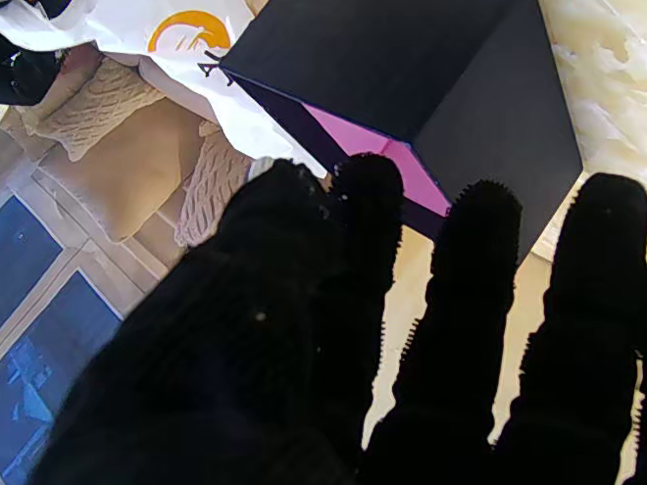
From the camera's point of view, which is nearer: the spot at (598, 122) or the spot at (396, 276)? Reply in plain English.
Going with the spot at (598, 122).

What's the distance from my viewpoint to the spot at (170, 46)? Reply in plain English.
About 35.2 centimeters from the camera.

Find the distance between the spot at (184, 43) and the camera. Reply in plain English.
35.4 centimeters or so.

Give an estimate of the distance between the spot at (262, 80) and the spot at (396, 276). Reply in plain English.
Estimated: 36.3 centimeters.

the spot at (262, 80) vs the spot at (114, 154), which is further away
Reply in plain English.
The spot at (114, 154), by depth.

